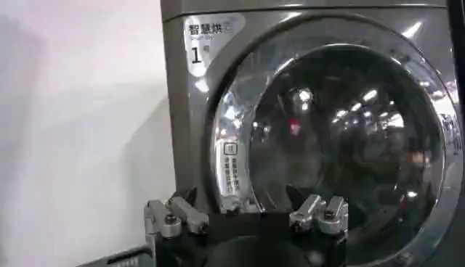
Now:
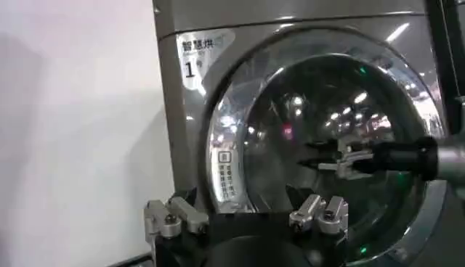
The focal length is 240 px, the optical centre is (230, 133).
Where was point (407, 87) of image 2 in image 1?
[424, 84]
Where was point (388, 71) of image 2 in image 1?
[405, 65]
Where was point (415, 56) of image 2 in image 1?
[433, 52]
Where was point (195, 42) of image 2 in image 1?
[203, 26]
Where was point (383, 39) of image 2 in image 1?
[401, 31]
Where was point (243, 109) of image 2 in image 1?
[249, 102]
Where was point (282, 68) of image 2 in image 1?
[293, 58]
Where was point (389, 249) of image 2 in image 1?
[397, 254]
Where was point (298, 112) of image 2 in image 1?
[304, 107]
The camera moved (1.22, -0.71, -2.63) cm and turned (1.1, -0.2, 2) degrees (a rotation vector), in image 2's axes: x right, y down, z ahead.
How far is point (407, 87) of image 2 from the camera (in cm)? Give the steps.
Match in image 1: (424, 84)
Lens distortion: small
With the camera's turn undone = (424, 84) rotated by (-1.1, 0.2, -2) degrees = (423, 82)
Shift in x = 423 - 407 = 16 px
Pixels from centre = 423 - 230 = 193 px
Depth = (focal length * move right - pixels from centre * move ahead) / shift = (240 * 1.22 - 193 * (-2.63)) / 16 = (292.8 - (-507.59)) / 16 = 800.39 / 16 = 50.0 cm
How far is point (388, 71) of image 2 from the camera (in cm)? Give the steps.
Match in image 1: (405, 65)
Lens distortion: small
With the camera's turn undone = (405, 65) rotated by (-1.1, 0.2, -2) degrees = (403, 64)
Shift in x = 403 - 388 = 15 px
Pixels from centre = 403 - 230 = 173 px
Depth = (focal length * move right - pixels from centre * move ahead) / shift = (240 * 1.22 - 173 * (-2.63)) / 15 = (292.8 - (-454.99)) / 15 = 747.79 / 15 = 49.9 cm
